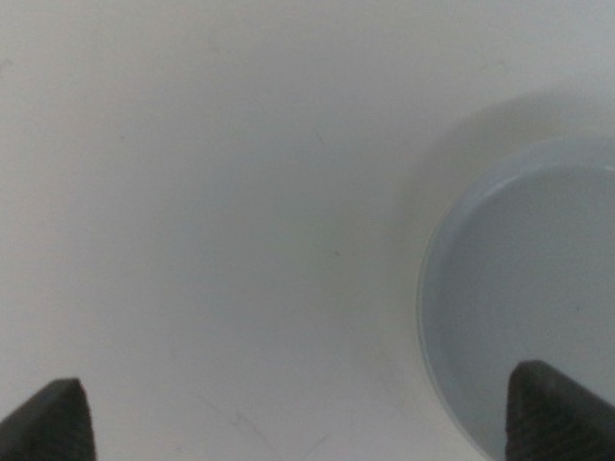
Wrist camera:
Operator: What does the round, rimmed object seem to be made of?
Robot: Probably smooth plastic or ceramic
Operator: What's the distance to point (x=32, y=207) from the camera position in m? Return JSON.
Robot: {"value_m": 0.357}
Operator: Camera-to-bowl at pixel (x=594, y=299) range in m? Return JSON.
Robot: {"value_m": 0.364}
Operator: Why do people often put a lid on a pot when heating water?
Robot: A lid traps heat and steam, so the water boils faster.
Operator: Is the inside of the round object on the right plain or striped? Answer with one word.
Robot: Plain
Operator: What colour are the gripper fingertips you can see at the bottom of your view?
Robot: The gripper fingertips are black.
